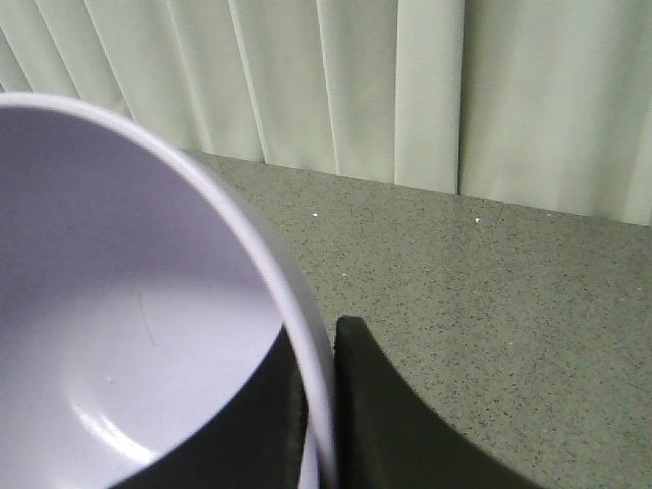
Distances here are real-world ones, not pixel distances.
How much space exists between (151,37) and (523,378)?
708mm

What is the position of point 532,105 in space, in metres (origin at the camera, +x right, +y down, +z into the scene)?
(0.253, -0.151, 0.622)

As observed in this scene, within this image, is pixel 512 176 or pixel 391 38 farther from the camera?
pixel 512 176

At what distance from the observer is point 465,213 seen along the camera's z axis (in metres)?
0.69

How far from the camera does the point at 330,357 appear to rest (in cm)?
10.0

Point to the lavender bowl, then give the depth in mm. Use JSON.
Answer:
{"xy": [123, 336], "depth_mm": 160}

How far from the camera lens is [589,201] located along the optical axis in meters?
0.65

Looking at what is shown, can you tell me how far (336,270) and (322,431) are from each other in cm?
54.4

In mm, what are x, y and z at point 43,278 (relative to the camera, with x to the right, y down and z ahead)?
(-85, 15, 152)

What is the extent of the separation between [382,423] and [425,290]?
1.732 ft

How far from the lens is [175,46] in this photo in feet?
2.58

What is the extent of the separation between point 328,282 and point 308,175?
243 millimetres

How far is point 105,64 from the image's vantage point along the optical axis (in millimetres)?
869

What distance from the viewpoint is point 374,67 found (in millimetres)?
666

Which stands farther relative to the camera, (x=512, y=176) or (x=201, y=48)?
(x=201, y=48)

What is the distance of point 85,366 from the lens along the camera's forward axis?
15.9 centimetres

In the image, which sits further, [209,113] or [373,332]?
[209,113]

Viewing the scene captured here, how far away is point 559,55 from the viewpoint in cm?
57.3
